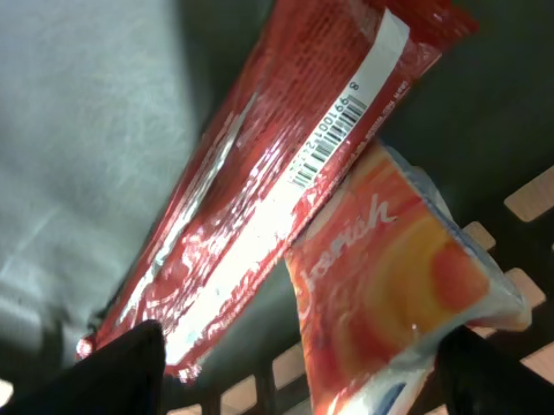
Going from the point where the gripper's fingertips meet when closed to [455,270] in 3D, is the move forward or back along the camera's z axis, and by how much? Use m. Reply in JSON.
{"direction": "back", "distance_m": 0.022}

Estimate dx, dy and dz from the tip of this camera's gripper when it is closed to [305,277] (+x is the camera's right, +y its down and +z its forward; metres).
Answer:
(0.004, -0.014, 0.013)

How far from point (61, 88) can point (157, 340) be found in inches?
3.07

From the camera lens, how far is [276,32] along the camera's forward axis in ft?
0.33

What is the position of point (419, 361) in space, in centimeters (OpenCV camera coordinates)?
(3.0, 3.3, 7.7)

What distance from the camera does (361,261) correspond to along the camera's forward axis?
93mm

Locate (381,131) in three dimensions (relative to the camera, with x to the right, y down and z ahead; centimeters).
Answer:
(3.5, -2.5, 12.4)

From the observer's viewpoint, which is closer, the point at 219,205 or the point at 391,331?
the point at 391,331

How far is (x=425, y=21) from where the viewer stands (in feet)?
0.32

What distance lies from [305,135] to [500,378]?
7.3 cm

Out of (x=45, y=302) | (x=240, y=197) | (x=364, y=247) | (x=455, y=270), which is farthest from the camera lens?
(x=45, y=302)

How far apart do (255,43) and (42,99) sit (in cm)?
6.6

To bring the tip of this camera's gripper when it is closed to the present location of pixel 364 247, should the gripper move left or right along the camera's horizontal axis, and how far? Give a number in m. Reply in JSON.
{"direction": "right", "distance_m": 0.018}

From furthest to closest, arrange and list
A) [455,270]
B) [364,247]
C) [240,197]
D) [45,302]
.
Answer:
[45,302]
[240,197]
[364,247]
[455,270]

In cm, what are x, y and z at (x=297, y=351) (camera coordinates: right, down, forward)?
(0.8, 5.8, 15.1)

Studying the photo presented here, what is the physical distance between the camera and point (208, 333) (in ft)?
0.46

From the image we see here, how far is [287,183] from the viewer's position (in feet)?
0.36

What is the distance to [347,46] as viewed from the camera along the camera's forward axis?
9.5 cm

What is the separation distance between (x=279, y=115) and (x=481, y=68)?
68 mm

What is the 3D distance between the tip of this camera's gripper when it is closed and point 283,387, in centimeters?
6.3

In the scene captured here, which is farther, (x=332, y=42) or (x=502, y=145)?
(x=502, y=145)

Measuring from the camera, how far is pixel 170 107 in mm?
117

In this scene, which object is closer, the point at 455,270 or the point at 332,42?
the point at 455,270

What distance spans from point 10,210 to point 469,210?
0.528 feet

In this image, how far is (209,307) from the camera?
5.31 inches

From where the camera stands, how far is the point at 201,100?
117 mm
